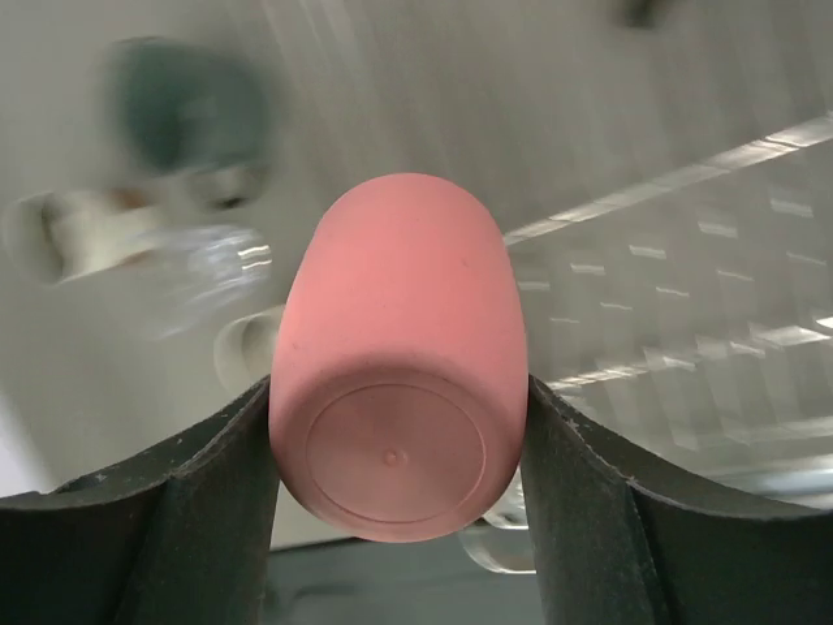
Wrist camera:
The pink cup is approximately 5.8 centimetres in width.
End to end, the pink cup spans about 10.5 centimetres.
